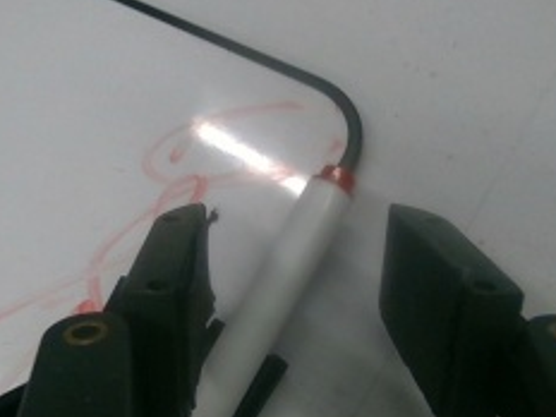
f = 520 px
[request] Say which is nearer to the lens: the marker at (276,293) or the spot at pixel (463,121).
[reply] marker at (276,293)
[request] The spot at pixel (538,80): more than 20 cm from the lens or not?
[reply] no
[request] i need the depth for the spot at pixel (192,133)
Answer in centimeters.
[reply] 14.1
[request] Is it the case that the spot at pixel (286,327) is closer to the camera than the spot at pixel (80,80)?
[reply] yes
